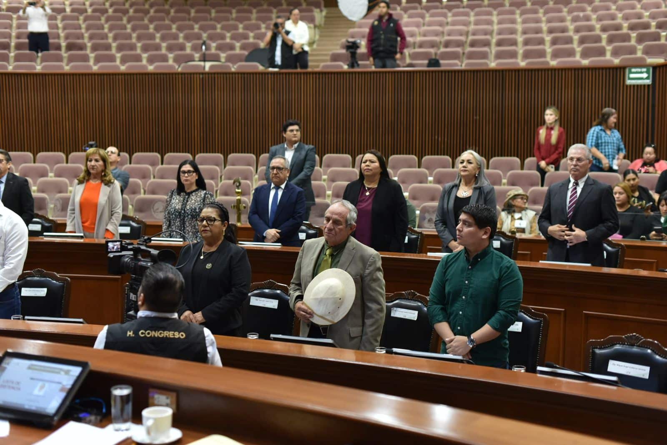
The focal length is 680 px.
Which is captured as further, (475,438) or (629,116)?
(629,116)

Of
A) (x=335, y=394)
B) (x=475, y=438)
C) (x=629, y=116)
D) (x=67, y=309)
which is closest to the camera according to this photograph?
(x=475, y=438)

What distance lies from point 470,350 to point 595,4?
985cm

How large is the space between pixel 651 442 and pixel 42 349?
1.73 meters

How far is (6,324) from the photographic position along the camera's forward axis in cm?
263

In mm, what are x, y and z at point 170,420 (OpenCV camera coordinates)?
(-403, 489, 1670)

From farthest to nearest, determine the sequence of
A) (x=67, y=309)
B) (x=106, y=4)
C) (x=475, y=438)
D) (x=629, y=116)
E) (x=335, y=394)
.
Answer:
(x=106, y=4) → (x=629, y=116) → (x=67, y=309) → (x=335, y=394) → (x=475, y=438)

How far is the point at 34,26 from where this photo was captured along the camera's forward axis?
11.0 m

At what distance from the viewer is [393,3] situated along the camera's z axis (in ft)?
41.8

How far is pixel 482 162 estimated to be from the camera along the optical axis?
4.24m

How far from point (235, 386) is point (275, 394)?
4.9 inches

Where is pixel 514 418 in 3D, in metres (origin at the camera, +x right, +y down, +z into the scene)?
(0.51, 0.55, 1.91)

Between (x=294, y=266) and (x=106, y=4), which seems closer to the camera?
(x=294, y=266)

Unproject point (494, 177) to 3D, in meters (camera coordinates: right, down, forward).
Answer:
(1.82, -0.51, 7.65)

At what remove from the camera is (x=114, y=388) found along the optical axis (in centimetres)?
174

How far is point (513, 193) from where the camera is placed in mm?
5547

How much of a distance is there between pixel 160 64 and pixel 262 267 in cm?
702

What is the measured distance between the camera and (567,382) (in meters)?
1.91

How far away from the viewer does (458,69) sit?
898 cm

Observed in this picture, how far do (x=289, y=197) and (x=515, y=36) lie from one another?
669cm

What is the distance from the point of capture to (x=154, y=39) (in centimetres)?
1188

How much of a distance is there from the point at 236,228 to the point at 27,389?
11.9 ft
